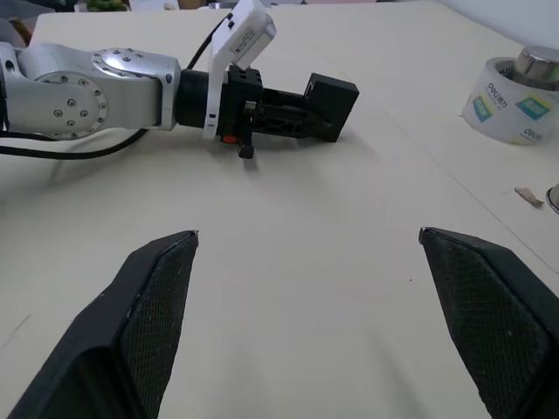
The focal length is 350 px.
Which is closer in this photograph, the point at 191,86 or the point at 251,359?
the point at 251,359

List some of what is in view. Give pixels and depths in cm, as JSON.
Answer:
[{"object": "box", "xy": [333, 95], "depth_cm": 30.6}]

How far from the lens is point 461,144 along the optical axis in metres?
0.367

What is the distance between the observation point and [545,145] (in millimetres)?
379

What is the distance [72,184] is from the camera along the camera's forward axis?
0.899 ft

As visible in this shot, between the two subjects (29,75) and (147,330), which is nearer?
(147,330)

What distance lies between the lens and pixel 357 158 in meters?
0.330

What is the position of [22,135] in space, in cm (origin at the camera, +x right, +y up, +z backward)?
(-18.7, 5.4, -25.2)

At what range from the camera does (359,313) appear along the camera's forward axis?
21.5 centimetres

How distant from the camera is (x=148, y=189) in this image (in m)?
0.273

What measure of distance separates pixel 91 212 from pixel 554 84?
1.453 ft

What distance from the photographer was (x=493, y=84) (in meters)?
0.361

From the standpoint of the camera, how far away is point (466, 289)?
3.15 inches

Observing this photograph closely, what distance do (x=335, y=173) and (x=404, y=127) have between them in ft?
0.426

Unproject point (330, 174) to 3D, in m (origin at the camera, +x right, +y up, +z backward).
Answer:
(0.050, 0.031, -0.309)

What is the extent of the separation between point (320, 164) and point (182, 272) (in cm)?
24.2

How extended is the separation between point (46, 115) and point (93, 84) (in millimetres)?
40

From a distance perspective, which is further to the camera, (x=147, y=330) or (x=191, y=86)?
(x=191, y=86)
